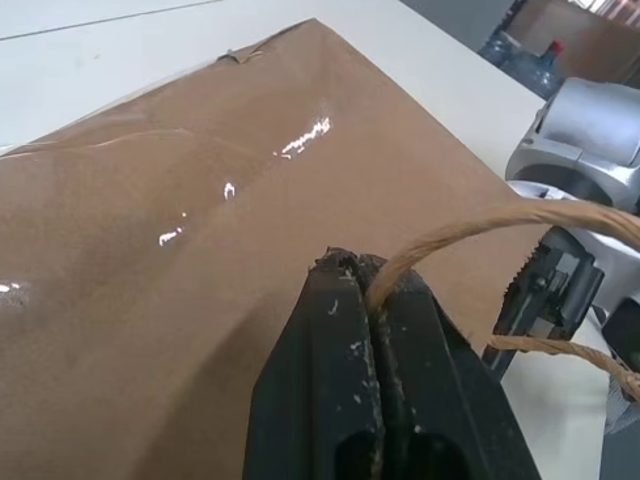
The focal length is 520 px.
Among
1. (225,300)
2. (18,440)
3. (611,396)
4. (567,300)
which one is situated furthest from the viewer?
(611,396)

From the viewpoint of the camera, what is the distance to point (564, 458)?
10.00 inches

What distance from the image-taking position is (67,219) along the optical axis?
11.1 centimetres

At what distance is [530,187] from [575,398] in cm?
13.3

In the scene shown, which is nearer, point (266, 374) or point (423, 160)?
point (266, 374)

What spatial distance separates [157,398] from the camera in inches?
3.71

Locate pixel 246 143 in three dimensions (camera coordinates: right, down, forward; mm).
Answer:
(-20, -26, 141)

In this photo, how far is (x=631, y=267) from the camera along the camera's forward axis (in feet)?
0.647

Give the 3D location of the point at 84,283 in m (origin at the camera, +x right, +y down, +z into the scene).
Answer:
(-0.047, 0.009, 0.104)

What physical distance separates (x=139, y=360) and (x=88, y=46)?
0.269 meters

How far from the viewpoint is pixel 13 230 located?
0.105 m

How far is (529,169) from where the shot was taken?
0.791 feet

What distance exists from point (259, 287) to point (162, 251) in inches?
0.90

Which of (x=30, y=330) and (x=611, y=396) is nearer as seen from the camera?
(x=30, y=330)

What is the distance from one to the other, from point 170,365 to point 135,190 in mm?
44

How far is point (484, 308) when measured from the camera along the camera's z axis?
13.5 cm

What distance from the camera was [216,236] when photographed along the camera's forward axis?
0.399ft

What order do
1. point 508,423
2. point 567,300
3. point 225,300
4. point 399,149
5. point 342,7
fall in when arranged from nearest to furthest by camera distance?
point 508,423 → point 225,300 → point 399,149 → point 567,300 → point 342,7

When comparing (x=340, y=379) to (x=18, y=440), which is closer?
(x=340, y=379)

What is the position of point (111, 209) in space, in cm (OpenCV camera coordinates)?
(-4.6, -0.7, 11.6)

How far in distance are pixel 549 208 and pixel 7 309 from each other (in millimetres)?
93

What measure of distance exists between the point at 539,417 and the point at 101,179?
0.241 metres

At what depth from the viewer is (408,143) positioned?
156 mm
